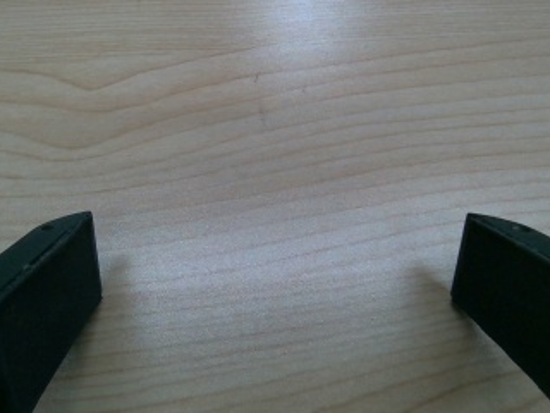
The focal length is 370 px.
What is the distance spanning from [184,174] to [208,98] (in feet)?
0.120

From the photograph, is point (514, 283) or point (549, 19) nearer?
point (514, 283)

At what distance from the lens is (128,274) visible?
123mm

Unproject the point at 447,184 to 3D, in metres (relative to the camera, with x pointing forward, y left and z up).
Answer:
(0.150, -0.066, 0.008)

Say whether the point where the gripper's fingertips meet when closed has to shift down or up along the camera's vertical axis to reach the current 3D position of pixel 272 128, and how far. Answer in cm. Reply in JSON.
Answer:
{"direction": "up", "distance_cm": 3.8}

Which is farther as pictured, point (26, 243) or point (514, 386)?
point (514, 386)

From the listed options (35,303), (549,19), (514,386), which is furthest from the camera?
(549,19)

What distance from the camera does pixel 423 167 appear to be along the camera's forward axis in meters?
0.152

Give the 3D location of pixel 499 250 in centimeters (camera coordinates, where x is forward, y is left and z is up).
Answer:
(8.7, -5.0, -1.0)

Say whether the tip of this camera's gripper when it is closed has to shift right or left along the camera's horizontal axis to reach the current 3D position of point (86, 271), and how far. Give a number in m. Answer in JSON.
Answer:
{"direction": "left", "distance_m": 0.045}

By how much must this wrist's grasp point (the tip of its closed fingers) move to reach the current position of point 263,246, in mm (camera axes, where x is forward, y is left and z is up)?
(19, 4, -8)

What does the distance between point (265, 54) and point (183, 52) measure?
3.7 centimetres

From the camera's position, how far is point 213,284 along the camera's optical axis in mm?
125

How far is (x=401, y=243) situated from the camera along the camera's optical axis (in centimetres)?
13.8

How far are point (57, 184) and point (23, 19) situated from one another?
0.304 ft

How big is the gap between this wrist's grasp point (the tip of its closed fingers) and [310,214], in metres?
0.029

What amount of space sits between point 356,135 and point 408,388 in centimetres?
9.3

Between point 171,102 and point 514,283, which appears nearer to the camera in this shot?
point 514,283

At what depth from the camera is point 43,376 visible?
0.069m

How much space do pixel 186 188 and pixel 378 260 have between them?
0.074 m

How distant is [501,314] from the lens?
8.9cm

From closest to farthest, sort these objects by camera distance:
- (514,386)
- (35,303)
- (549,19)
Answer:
(35,303), (514,386), (549,19)

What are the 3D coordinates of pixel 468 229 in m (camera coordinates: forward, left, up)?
(0.095, -0.047, -0.006)

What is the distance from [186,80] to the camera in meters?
0.156

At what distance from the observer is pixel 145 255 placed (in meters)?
0.126

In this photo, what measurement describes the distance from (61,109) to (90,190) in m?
0.041

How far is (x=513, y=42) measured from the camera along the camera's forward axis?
0.607 feet
